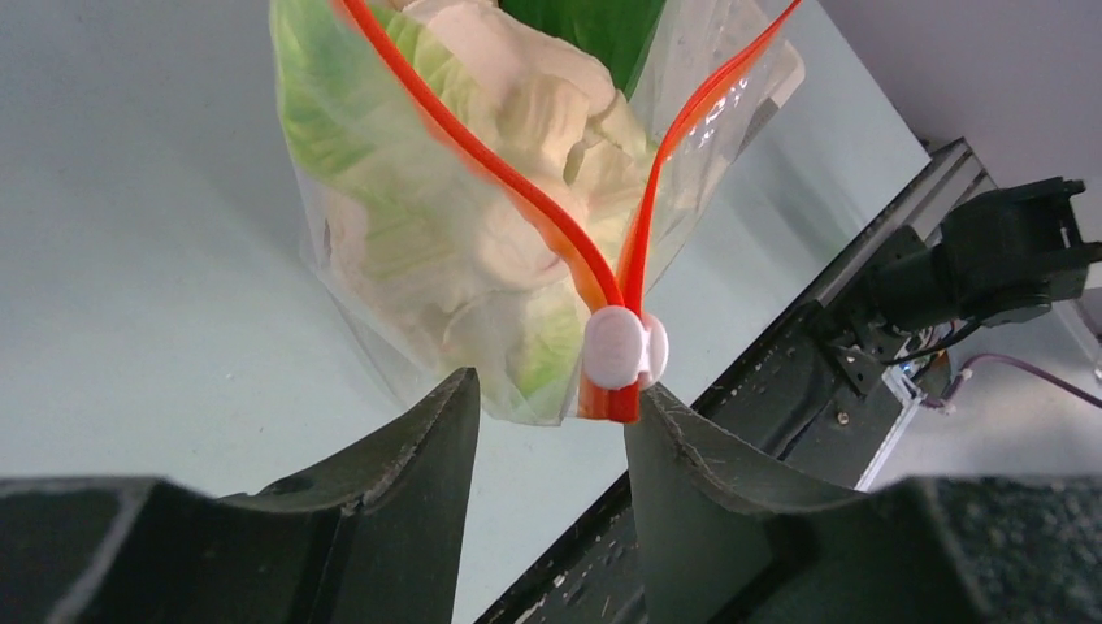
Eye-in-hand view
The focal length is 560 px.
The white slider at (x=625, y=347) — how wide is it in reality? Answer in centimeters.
1.8 cm
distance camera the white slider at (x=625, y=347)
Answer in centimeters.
11.4 cm
